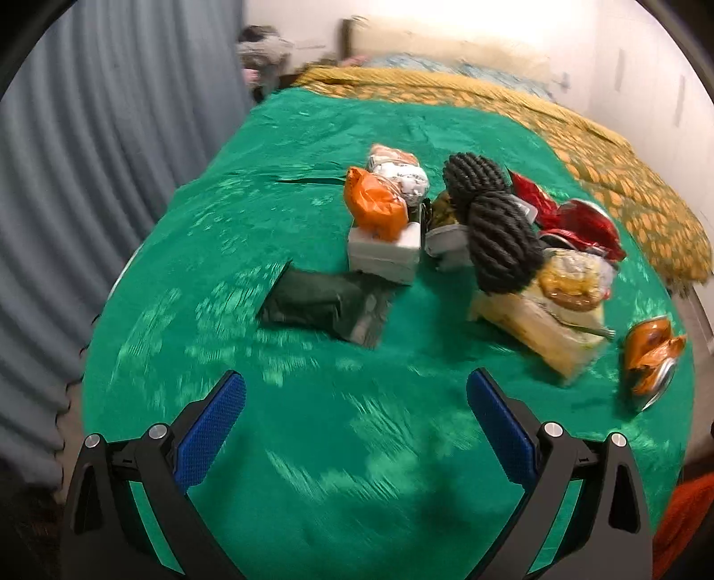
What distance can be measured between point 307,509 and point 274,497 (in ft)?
0.060

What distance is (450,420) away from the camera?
13.6cm

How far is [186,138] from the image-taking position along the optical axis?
3.502 ft

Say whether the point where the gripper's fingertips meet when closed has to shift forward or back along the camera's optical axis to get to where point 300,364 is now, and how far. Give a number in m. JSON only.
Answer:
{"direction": "forward", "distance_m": 0.030}

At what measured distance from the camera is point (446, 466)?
120mm

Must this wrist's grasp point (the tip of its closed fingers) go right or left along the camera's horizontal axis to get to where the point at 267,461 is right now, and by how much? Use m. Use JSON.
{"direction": "left", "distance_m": 0.048}

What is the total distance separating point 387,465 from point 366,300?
0.103 m

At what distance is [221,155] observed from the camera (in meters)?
0.383

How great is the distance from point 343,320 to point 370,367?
0.033 metres

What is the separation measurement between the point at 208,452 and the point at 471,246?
0.151m

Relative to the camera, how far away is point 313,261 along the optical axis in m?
0.216

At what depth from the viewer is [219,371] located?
15.6 cm

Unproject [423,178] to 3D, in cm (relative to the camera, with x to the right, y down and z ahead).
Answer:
(4.5, -8.2, 17.2)

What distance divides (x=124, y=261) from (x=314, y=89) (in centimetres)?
105.0

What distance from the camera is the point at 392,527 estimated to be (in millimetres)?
101

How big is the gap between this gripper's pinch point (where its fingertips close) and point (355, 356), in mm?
33

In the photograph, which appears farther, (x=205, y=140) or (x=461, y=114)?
(x=205, y=140)

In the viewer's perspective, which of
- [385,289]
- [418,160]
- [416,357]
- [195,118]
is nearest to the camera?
[416,357]

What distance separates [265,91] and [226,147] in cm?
177.4

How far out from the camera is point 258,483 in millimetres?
114

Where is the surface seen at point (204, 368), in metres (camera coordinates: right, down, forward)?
(-0.101, 0.046, 0.157)

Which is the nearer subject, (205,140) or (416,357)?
(416,357)

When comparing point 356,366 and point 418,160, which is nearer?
point 356,366

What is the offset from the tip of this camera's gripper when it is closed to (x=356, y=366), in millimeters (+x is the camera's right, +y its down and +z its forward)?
(0, 6, 29)

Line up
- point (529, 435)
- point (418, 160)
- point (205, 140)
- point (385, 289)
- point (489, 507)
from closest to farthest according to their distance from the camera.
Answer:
point (529, 435)
point (489, 507)
point (385, 289)
point (418, 160)
point (205, 140)

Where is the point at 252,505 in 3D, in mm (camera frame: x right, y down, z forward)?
(-55, 109, 105)

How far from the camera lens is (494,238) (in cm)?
12.8
